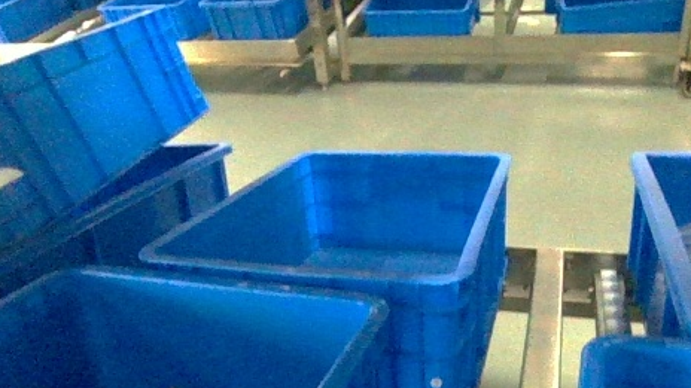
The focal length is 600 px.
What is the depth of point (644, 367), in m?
0.404
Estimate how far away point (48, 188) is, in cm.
66.8
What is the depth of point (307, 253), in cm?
95.1
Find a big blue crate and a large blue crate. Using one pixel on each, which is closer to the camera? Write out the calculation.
Big blue crate: pixel (425, 247), depth ~ 94.5 cm
Large blue crate: pixel (70, 113), depth ~ 70.6 cm
Depths: 70.6 < 94.5
Closer: large blue crate
